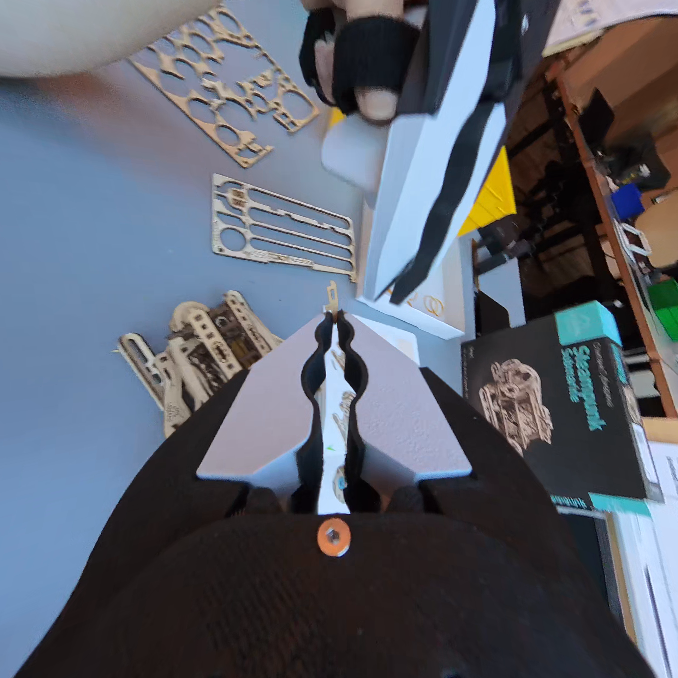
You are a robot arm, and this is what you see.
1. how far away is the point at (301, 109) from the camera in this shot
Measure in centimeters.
38.6 cm.
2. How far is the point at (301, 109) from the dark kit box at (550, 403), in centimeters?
48.0 cm.
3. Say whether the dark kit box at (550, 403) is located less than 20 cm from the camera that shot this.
No.
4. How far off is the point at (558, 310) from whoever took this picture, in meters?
1.975 m.
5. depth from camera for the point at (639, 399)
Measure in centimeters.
141.8 cm.
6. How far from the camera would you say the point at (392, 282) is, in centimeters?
12.4 cm.
